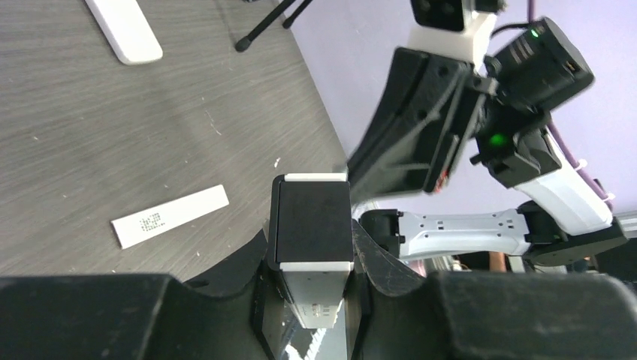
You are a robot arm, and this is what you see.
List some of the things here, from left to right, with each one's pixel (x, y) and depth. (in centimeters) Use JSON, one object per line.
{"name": "white rectangular block", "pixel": [123, 23], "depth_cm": 35.1}
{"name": "white rectangular block", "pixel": [134, 229], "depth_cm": 31.8}

